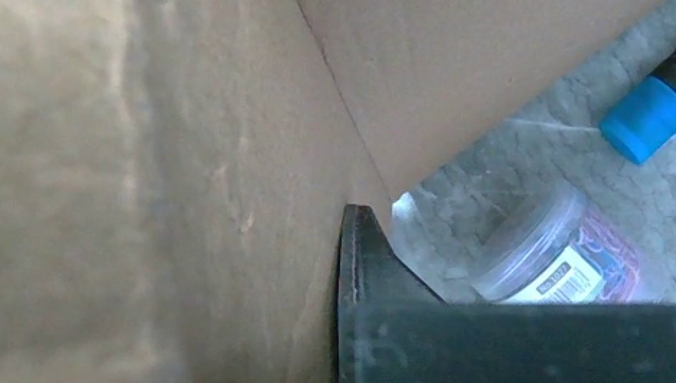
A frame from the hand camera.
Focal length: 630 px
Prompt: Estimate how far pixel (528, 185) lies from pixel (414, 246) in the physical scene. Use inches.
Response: roughly 2.4 inches

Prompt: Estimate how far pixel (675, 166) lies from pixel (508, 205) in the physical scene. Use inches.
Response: roughly 3.1 inches

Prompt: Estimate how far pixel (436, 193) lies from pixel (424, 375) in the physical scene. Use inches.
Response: roughly 10.5 inches

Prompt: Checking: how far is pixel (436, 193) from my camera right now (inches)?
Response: roughly 11.6 inches

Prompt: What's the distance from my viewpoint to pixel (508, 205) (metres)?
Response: roughly 0.292 metres

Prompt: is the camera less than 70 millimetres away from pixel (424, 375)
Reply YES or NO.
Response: YES

